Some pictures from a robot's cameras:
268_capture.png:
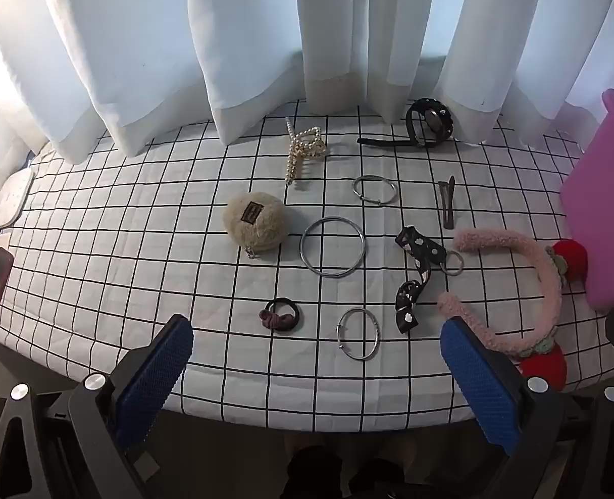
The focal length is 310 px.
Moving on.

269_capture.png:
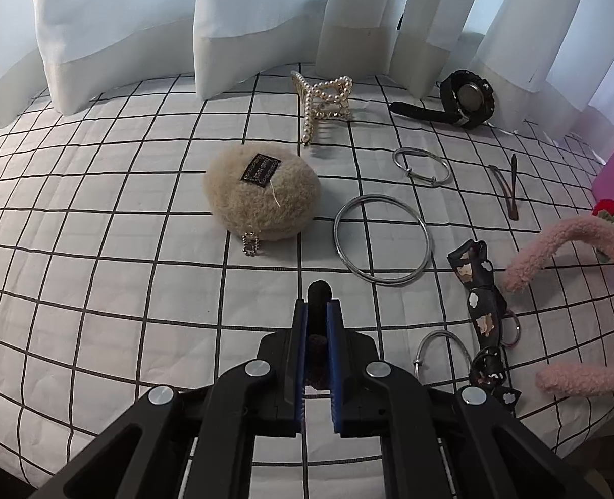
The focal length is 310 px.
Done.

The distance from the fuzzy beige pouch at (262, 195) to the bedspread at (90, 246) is 13 cm.
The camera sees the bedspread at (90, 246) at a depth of 18 cm.
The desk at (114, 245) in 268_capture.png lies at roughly 37 cm from the camera.
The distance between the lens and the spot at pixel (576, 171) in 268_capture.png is 29 cm.
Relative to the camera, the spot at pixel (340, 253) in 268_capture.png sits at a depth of 34 cm.
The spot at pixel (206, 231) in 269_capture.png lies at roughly 20 cm from the camera.
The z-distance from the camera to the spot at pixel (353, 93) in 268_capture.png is 40 cm.
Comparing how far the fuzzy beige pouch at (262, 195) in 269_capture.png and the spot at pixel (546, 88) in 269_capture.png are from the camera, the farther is the spot at pixel (546, 88) in 269_capture.png.
